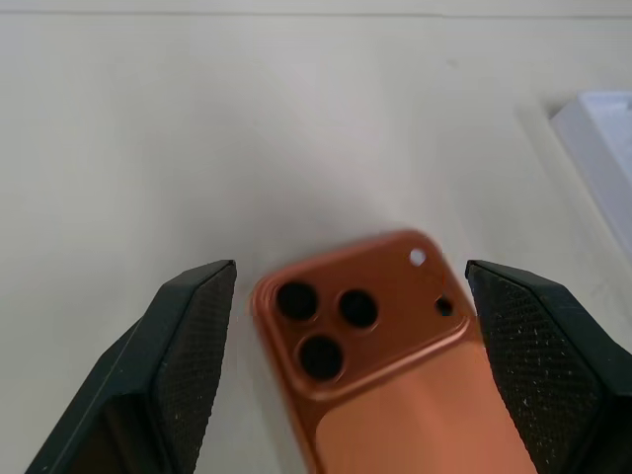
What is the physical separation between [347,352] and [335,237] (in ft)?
0.169

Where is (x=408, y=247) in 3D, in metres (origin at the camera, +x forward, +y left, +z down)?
(0.148, -0.035, 0.003)

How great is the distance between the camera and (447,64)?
23.4 cm

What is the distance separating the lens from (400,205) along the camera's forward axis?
17.6 cm

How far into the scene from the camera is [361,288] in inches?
5.29

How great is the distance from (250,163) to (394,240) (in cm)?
6.8

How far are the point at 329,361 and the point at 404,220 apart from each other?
7.9 centimetres

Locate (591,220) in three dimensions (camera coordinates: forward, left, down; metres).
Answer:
(0.205, -0.146, -0.010)

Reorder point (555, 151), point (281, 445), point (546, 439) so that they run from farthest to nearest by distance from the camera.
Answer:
point (555, 151) → point (281, 445) → point (546, 439)

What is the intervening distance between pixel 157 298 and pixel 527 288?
72 millimetres

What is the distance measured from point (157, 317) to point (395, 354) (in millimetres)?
81

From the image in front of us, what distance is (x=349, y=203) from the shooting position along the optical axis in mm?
169

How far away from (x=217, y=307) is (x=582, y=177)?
0.727 ft

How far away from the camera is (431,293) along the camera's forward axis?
5.46 inches

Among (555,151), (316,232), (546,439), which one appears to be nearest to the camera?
(546,439)

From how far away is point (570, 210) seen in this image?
0.205 m

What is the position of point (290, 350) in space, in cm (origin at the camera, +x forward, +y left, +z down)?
(11.8, 0.8, 3.4)

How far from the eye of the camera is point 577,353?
0.062m

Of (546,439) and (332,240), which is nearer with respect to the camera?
(546,439)

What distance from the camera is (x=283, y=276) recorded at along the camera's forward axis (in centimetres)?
13.0

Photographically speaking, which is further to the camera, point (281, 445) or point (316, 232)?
point (316, 232)

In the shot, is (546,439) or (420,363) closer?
(546,439)

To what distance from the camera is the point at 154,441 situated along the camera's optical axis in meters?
0.059
